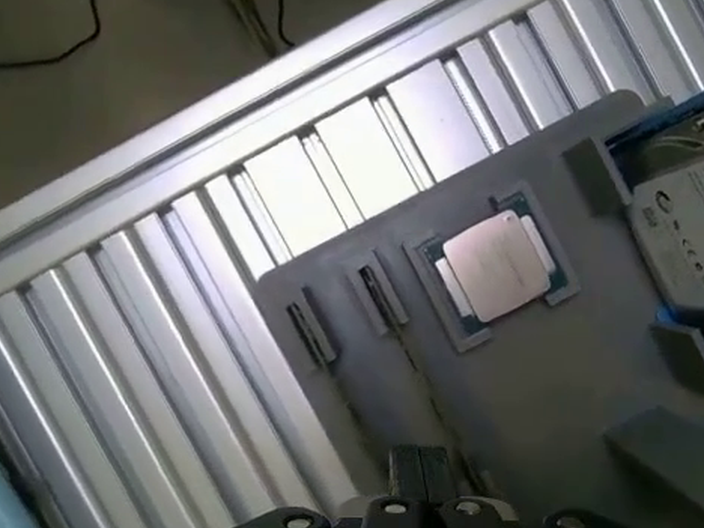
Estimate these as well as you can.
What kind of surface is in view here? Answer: A grey plate with holders on it sits over a ridged, shiny metal surface.
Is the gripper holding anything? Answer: Nothing that can be seen.
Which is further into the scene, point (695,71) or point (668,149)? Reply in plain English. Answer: Of point (695,71) and point (668,149), the more distant from the viewpoint is point (695,71).
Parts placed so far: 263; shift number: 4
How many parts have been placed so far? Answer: 263 parts
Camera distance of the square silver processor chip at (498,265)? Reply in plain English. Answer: Relative to the camera, the square silver processor chip at (498,265) sits at a depth of 267 millimeters.
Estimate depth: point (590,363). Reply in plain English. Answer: As far as I can tell, point (590,363) is 278 millimeters from the camera.
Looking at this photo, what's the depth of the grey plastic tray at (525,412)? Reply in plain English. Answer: The depth of the grey plastic tray at (525,412) is 278 millimeters.
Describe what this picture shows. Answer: A view from above a gripper shows a grey fixture holding a square processor chip and thin upright parts in slots, with a boxy metal device at the right edge and ridged metal behind.
